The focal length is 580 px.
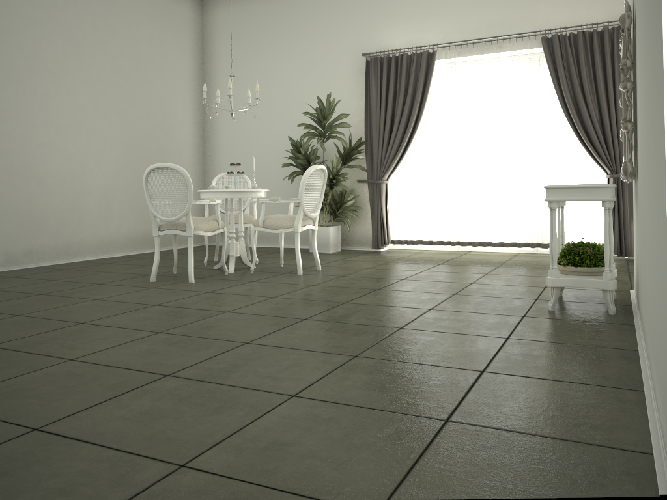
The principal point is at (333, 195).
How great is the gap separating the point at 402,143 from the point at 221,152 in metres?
3.11

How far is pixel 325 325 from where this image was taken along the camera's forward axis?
333cm

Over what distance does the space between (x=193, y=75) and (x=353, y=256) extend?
4.04 m

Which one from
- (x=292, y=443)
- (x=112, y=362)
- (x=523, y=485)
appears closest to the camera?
(x=523, y=485)

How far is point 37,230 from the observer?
6.51 metres

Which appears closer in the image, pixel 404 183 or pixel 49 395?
pixel 49 395

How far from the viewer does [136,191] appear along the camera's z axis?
7863 mm

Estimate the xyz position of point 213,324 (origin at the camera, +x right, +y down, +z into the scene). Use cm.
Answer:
(-71, 76, 341)

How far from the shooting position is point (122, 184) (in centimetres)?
763

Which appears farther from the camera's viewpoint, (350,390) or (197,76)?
(197,76)

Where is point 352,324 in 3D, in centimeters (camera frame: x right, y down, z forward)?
(11, 75, 336)

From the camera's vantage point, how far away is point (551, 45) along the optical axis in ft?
22.0

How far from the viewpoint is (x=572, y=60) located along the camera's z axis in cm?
652

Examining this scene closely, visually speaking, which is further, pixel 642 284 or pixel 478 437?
pixel 642 284

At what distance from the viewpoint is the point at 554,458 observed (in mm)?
1630

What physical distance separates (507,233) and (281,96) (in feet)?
12.4

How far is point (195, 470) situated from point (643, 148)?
230cm

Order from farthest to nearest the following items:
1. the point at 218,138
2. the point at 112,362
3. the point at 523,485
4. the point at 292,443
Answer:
the point at 218,138, the point at 112,362, the point at 292,443, the point at 523,485

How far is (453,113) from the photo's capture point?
7.29 m

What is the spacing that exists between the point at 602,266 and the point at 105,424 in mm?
3109

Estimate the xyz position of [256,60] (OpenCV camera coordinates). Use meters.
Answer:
(-1.17, -2.05, 8.70)

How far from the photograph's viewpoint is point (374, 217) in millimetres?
7617

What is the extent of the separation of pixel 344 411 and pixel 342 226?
608cm
